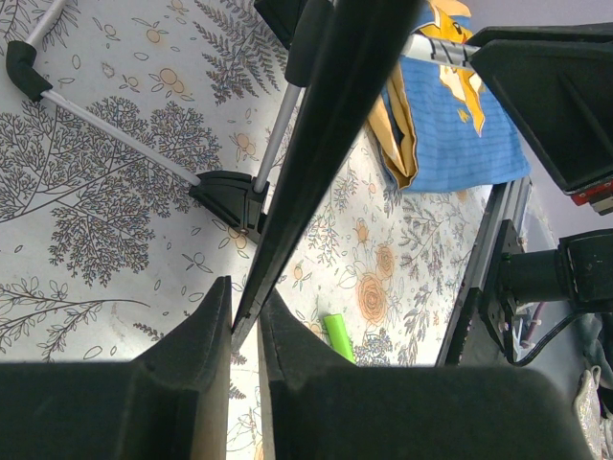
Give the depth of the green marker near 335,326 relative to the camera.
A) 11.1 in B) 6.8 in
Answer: A
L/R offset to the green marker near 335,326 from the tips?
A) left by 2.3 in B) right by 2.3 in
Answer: B
